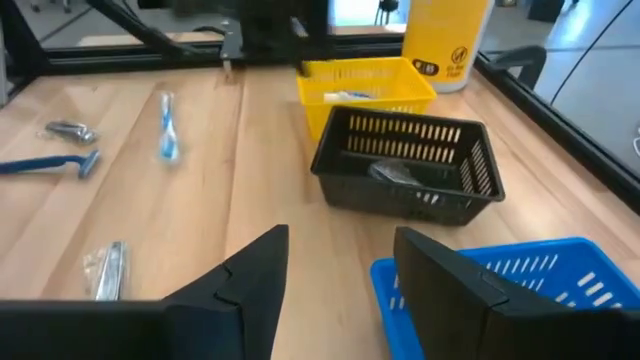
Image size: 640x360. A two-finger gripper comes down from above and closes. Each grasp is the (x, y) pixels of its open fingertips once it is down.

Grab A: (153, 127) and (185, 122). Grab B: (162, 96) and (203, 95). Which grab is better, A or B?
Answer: A

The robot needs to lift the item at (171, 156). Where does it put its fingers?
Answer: [[155, 129], [182, 124]]

